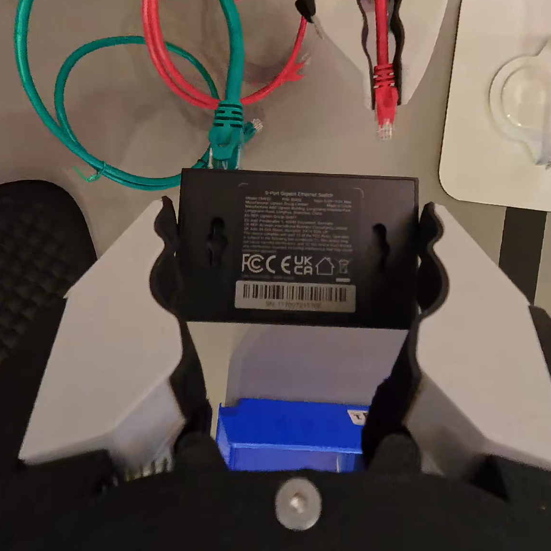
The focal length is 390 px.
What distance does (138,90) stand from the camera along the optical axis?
14.52 inches

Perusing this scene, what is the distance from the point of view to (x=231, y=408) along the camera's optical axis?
15.38 inches

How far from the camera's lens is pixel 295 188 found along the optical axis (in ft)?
0.414

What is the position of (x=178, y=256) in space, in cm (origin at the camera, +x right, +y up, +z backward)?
(-3.2, 0.7, -13.0)

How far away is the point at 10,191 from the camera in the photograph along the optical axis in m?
0.365

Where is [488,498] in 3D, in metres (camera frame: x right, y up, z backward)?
(0.028, -0.029, -0.052)

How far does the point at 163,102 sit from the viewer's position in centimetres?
37.1

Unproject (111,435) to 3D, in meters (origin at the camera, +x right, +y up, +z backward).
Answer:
(-0.025, -0.024, -0.065)

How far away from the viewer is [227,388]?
422mm

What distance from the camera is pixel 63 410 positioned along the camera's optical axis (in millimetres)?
69

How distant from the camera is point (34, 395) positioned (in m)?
0.071

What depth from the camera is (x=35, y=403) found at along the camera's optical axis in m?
0.070
